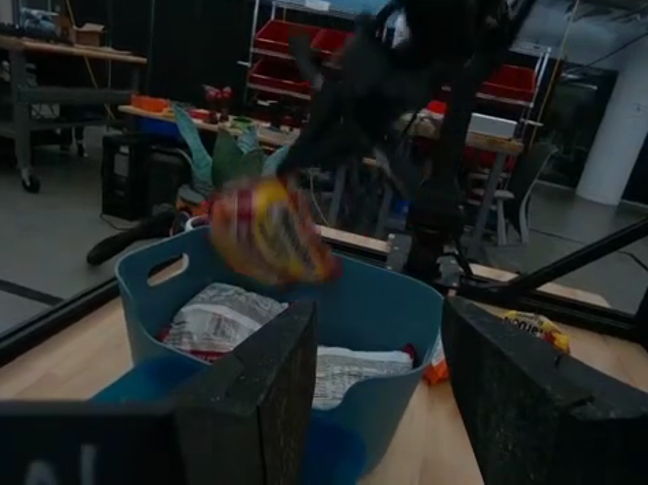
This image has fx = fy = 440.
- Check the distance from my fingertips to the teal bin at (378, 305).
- Right now, the teal bin is 36.3 centimetres from the gripper tips.
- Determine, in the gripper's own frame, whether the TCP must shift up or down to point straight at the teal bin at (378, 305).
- To aim directly at the teal bin at (378, 305), the end effector must shift, in its own frame, down.
